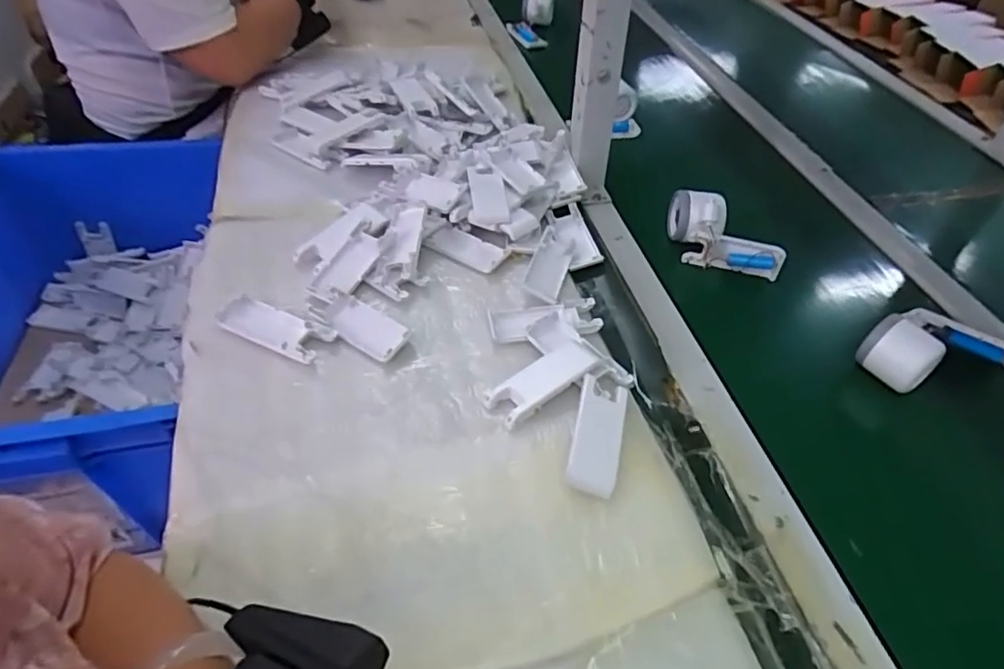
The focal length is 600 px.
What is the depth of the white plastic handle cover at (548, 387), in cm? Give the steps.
Opposite edges: (488, 408), (578, 343)
Actual size ≈ 9.4 cm
Size in pixels = √((578 − 488)² + (408 − 343)²) = 111 px
Depth = focal length × actual size ÷ size in pixels = 600 × 9.4 ÷ 111 = 50.8 cm
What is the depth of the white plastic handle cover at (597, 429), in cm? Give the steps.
Opposite edges: (610, 384), (590, 495)
Actual size ≈ 8.9 cm
Size in pixels = √((610 − 590)² + (495 − 384)²) = 113 px
Depth = focal length × actual size ÷ size in pixels = 600 × 8.9 ÷ 113 = 47.3 cm
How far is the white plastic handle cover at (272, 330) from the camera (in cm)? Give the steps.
Opposite edges: (220, 314), (315, 354)
Actual size ≈ 9.1 cm
Size in pixels = √((315 − 220)² + (354 − 314)²) = 103 px
Depth = focal length × actual size ÷ size in pixels = 600 × 9.1 ÷ 103 = 53.0 cm
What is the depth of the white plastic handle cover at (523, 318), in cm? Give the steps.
Opposite edges: (491, 335), (600, 319)
Actual size ≈ 10.4 cm
Size in pixels = √((600 − 491)² + (335 − 319)²) = 110 px
Depth = focal length × actual size ÷ size in pixels = 600 × 10.4 ÷ 110 = 56.7 cm
